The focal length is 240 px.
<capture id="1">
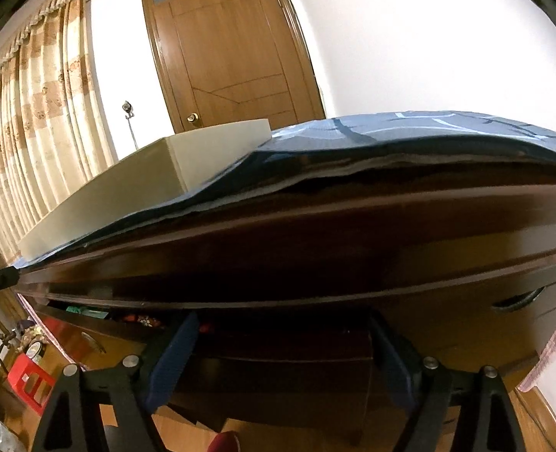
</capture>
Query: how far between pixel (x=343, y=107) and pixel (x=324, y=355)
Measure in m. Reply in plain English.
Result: Estimated: 1.374 meters.
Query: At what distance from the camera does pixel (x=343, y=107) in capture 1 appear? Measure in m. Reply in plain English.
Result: Roughly 1.196 meters from the viewpoint.
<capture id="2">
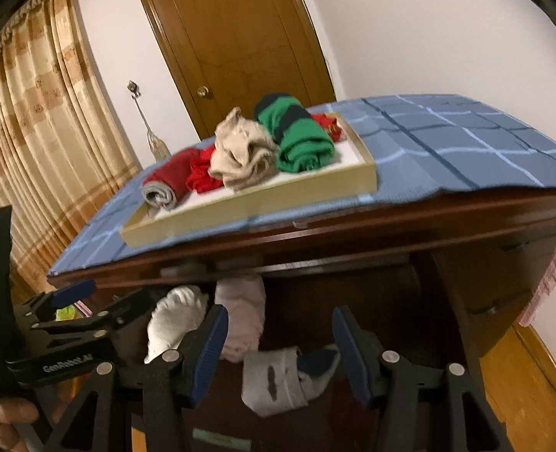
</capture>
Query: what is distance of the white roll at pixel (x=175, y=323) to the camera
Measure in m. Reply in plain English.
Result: Roughly 0.288 meters from the viewpoint.
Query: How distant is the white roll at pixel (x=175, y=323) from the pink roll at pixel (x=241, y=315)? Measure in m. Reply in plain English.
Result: I get 0.096 meters.
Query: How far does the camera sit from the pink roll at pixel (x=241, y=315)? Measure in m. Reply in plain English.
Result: Roughly 0.302 meters.
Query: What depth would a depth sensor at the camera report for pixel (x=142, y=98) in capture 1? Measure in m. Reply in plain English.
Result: Around 1.163 meters.
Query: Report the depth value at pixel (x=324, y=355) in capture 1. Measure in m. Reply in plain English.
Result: 0.082 meters, roughly.
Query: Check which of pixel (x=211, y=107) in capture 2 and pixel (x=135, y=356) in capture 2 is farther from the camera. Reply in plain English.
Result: The more distant is pixel (x=211, y=107) in capture 2.
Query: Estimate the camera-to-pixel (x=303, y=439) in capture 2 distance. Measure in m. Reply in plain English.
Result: 0.162 meters, roughly.
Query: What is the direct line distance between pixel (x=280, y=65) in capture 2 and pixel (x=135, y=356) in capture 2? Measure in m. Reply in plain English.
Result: Best guess: 1.514 meters.
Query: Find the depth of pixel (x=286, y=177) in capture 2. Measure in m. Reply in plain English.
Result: I'd say 0.273 meters.
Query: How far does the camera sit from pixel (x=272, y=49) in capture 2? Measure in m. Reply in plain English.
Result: Looks like 1.136 meters.
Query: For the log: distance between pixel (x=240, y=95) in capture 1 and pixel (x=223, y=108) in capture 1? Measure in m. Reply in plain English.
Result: Just about 0.136 meters.
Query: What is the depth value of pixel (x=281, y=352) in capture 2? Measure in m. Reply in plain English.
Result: It's 0.244 meters away.
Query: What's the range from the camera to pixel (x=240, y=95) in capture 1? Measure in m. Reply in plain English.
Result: Around 1.299 meters.
